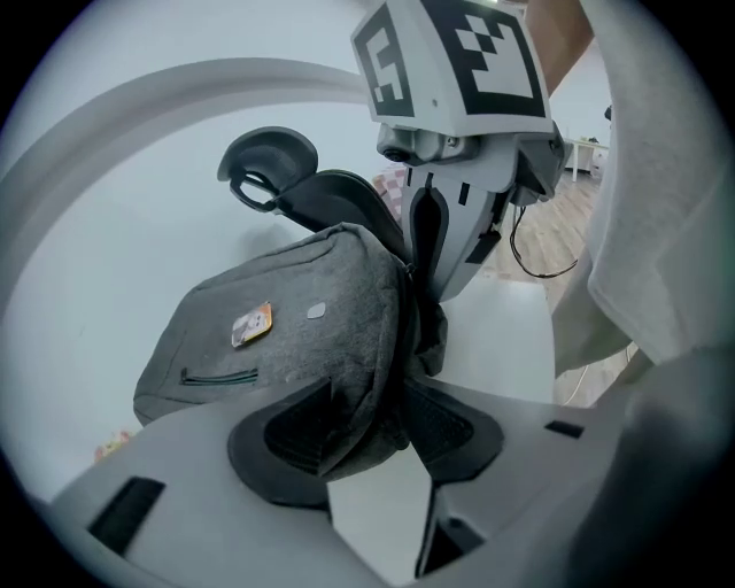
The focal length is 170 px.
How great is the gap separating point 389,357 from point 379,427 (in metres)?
0.042

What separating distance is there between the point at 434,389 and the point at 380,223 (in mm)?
336

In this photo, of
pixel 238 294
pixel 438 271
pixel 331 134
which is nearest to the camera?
pixel 438 271

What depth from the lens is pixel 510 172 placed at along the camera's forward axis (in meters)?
0.050

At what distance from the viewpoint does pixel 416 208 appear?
125 millimetres

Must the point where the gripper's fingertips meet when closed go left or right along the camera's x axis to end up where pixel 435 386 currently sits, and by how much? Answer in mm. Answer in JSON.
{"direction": "right", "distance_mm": 25}

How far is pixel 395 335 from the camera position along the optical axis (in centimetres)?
10.7

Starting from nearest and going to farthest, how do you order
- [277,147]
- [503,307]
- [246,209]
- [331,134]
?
[503,307] → [277,147] → [246,209] → [331,134]

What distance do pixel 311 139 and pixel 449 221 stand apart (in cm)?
102.9

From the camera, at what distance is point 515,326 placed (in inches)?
5.06

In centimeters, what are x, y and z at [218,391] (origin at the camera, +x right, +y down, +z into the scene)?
(-15.5, 10.1, 13.1)

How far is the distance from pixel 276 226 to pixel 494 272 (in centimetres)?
125.7

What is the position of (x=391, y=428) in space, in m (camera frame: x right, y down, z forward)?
(0.013, 0.080, 0.087)

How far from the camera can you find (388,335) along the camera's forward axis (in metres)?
0.105

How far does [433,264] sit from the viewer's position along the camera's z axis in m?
0.121

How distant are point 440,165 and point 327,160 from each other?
102.7 cm

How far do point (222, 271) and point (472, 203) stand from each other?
0.703m

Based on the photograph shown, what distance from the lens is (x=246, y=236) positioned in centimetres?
55.2

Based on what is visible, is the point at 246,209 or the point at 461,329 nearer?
the point at 461,329

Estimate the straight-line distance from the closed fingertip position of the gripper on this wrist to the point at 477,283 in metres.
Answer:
0.147

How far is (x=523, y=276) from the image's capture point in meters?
0.880

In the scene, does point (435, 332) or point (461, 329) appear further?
point (461, 329)

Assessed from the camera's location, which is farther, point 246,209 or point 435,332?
point 246,209

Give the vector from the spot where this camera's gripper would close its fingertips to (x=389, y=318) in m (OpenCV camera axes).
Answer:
(0.006, -0.037, 0.000)

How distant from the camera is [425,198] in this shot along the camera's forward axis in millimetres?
115

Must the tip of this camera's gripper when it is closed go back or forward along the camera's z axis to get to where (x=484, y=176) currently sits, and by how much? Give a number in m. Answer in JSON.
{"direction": "back", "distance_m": 0.047}

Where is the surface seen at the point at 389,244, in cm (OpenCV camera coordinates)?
(5.3, -12.6, 42.6)
